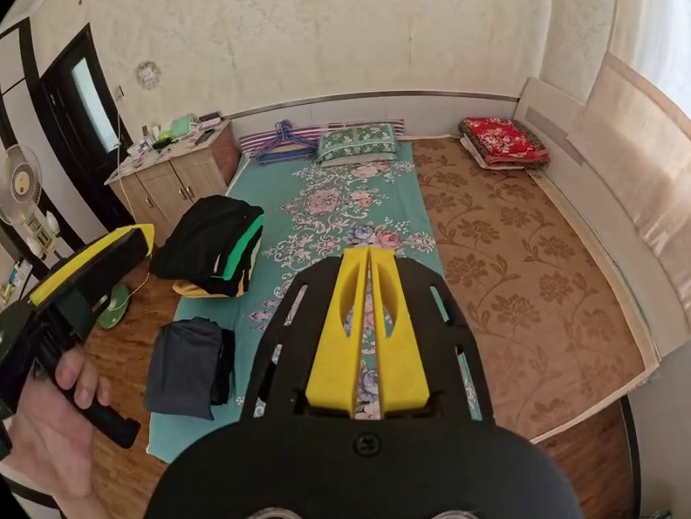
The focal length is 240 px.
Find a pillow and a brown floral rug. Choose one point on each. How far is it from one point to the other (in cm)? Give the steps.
Pillow: at (377, 138), depth ≈ 187.1 cm
Brown floral rug: at (554, 339), depth ≈ 91.1 cm
Offset in the image plane ≈ 155.7 cm
Depth offset = 187.1 − 91.1 = 96.0 cm
Straight-line distance = √(offset in the image plane² + depth offset²) = √(155.7² + 96.0²) = 182.9 cm
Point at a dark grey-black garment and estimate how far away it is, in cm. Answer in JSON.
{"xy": [191, 368], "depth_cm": 75.4}
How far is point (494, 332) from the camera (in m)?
0.983
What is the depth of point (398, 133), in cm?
219.2
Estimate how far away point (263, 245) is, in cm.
140.4
